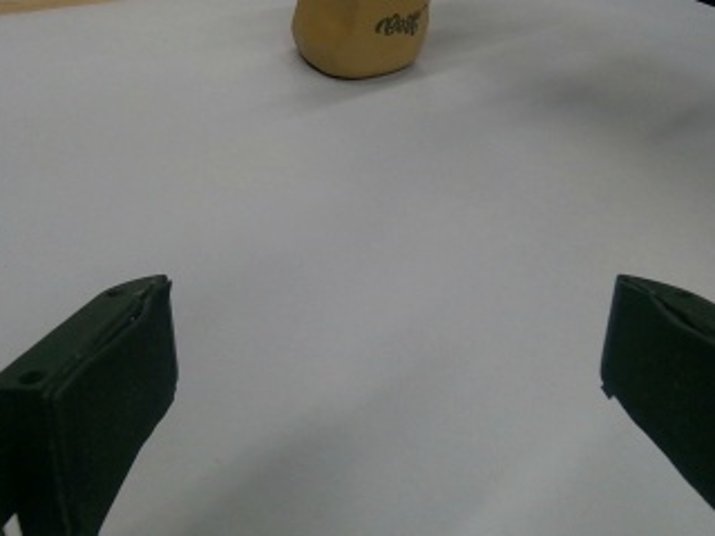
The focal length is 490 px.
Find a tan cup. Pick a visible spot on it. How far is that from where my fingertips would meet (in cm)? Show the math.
Where the fingertips would meet: pixel (376, 300), depth ≈ 11.4 cm
Tan cup: pixel (360, 36), depth ≈ 27.6 cm
Forward = object depth - fingertip depth = 27.6 - 11.4 = 16.2 cm
Right of the fingertips ≈ 0.5 cm
Down from the fingertips ≈ -14.0 cm
Total distance = √(forward² + right² + down²) = √(16.2² + 0.5² + (-14.0)²) = 21.4 cm
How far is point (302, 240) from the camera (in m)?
0.198
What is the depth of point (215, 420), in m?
0.142
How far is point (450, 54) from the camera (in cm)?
34.2
